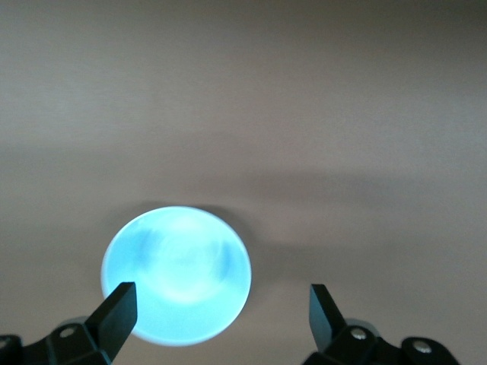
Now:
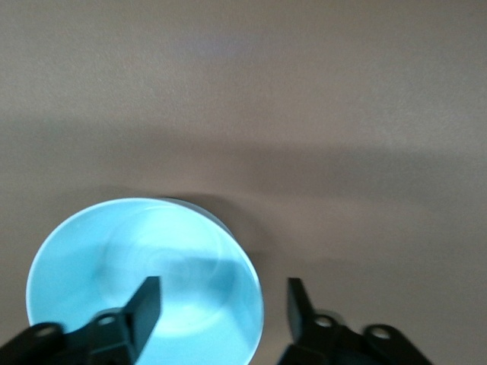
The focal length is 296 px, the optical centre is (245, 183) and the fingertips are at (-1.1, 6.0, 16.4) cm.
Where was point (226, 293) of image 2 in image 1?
[225, 271]
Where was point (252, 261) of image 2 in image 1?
[246, 248]
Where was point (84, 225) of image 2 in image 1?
[136, 226]
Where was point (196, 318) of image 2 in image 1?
[203, 290]
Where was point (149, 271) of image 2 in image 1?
[172, 257]
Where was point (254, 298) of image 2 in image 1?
[245, 274]
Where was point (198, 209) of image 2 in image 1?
[210, 214]
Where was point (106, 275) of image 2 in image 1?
[143, 259]
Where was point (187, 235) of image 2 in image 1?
[200, 232]
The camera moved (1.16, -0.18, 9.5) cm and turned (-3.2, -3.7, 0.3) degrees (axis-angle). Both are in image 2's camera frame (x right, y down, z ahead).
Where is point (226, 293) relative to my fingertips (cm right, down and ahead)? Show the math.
In image 1: (225, 271)
Lens distortion: small
Corrected for the turn = (225, 271) rotated by (3.2, 3.7, -0.3) degrees = (245, 253)
Shift in y = 253 - 293 = -40 px
Pixels from centre = 253 - 183 = 70 px
Depth = (focal length * move down - pixels from centre * move ahead) / shift = (296 * (-0.18) - 70 * 9.5) / (-40) = (-53.28 - 665) / (-40) = -718.28 / (-40) = 18.0 cm
Right of the camera = (x - centre x) * depth / focal length = (226 - 245) * 18.0 / 296 = -1.2 cm
Down from the camera = (y - centre y) * depth / focal length = (293 - 183) * 18.0 / 296 = 6.7 cm
Offset = (right, down, depth) - fingertips = (-1.2, 6.7, 18.0) - (-1.1, 6.0, 16.4) = (-0.1, 0.7, 1.6) cm
Between the fingers? maybe
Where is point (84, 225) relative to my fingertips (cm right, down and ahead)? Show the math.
In image 1: (136, 226)
Lens distortion: small
Corrected for the turn = (136, 226) rotated by (3.2, 3.7, -0.3) degrees = (158, 209)
Shift in x = 158 - 84 = 74 px
Pixels from centre = 158 - 245 = -87 px
Depth = (focal length * move right - pixels from centre * move ahead) / shift = (296 * 1.16 - (-87) * 9.5) / 74 = (343.36 - (-826.5)) / 74 = 1169.86 / 74 = 15.8 cm
Right of the camera = (x - centre x) * depth / focal length = (84 - 245) * 15.8 / 296 = -8.6 cm
Down from the camera = (y - centre y) * depth / focal length = (225 - 183) * 15.8 / 296 = 2.2 cm
Offset = (right, down, depth) - fingertips = (-8.6, 2.2, 15.8) - (-1.1, 6.0, 16.4) = (-7.5, -3.8, -0.6) cm
Between the fingers? no
